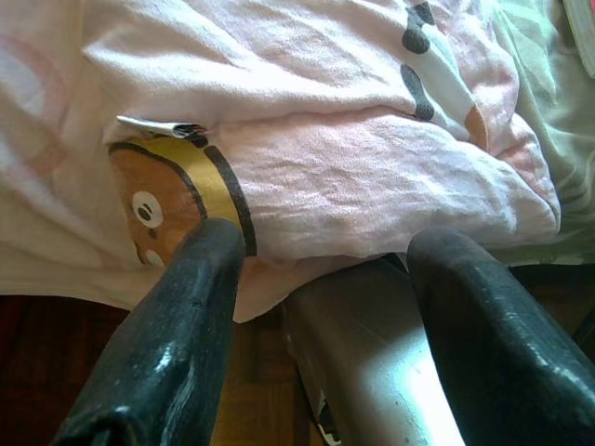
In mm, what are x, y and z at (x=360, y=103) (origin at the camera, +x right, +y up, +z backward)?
(22, 41, -130)

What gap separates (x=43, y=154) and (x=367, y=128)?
0.15 meters

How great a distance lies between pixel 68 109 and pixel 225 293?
13.8cm

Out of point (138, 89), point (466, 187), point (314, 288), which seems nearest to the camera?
point (138, 89)

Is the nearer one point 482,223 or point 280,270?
point 482,223

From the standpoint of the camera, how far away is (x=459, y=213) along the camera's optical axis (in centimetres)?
13.7

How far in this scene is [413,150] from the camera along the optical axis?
133 mm

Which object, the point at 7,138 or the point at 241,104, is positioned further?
the point at 7,138

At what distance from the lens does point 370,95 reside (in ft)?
0.43

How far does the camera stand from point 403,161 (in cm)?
13.2

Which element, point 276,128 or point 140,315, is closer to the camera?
point 140,315

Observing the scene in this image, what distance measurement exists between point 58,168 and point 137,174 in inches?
2.73

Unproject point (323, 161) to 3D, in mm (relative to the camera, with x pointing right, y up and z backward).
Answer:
(9, 21, -129)

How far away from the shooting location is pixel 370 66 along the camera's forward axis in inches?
5.22

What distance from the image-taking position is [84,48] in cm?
11.8

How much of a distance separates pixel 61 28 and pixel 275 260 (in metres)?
0.14

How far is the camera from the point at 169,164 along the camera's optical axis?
0.417ft

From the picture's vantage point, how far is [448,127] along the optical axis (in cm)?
14.9

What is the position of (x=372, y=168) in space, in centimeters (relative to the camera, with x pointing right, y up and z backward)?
(2.6, 1.9, -13.0)

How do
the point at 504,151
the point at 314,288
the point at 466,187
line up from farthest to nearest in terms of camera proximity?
the point at 314,288 → the point at 504,151 → the point at 466,187

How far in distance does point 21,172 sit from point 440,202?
0.18 meters

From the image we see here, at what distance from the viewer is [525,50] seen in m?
0.20
